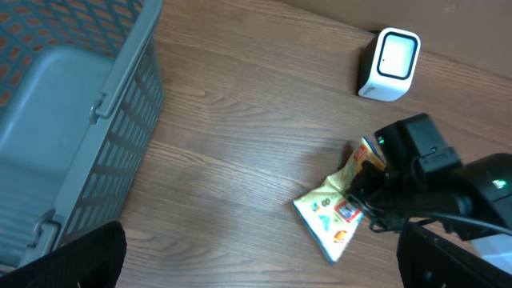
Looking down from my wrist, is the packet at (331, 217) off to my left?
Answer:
No
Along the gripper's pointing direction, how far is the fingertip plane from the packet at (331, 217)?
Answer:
29.7 cm
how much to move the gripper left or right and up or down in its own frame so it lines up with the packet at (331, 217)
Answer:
Right by 13.6 cm; down by 25.5 cm
